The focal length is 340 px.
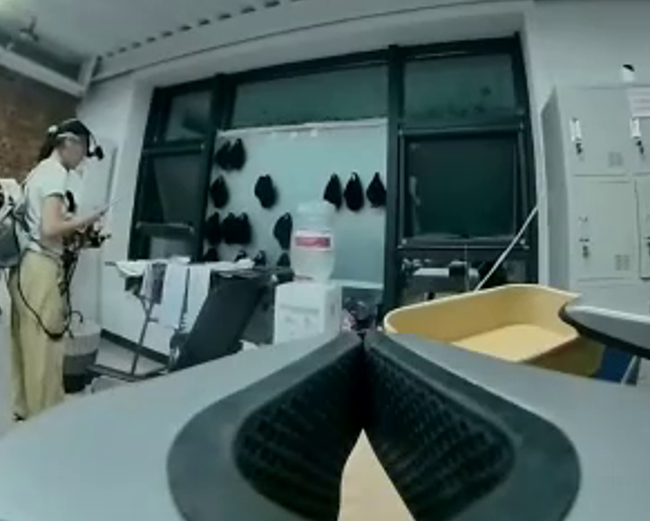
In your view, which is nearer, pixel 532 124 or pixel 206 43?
pixel 532 124

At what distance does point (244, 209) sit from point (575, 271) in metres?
3.092

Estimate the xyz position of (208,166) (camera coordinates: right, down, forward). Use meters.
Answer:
(-1.386, -1.054, 3.809)

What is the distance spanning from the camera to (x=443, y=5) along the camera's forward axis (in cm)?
225.5

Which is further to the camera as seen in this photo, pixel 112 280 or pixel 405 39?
pixel 112 280

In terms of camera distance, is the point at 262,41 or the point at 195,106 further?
the point at 195,106

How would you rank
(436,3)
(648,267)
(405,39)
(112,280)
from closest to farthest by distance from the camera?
(648,267)
(436,3)
(405,39)
(112,280)

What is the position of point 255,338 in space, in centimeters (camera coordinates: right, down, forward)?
(-61.6, 70.6, 310.2)

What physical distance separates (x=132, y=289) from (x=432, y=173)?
11.924ft

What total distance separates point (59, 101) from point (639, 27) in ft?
24.270

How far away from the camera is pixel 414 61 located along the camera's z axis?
292.5 cm

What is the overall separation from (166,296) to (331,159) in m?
1.904

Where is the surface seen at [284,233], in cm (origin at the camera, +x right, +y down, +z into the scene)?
(-40.7, -26.2, 343.4)

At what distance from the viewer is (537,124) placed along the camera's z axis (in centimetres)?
221.8

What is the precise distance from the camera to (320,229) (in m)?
2.344

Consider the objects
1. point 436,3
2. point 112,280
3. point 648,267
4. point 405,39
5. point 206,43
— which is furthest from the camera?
point 112,280

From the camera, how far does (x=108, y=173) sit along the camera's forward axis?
404.3 centimetres

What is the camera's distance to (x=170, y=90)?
426.0 centimetres

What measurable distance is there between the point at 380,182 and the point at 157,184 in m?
3.109

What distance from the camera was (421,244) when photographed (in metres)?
2.821

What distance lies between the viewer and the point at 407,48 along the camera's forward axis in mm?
2854

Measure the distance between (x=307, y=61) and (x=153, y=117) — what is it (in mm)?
2471

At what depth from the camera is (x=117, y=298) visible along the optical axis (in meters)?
4.036
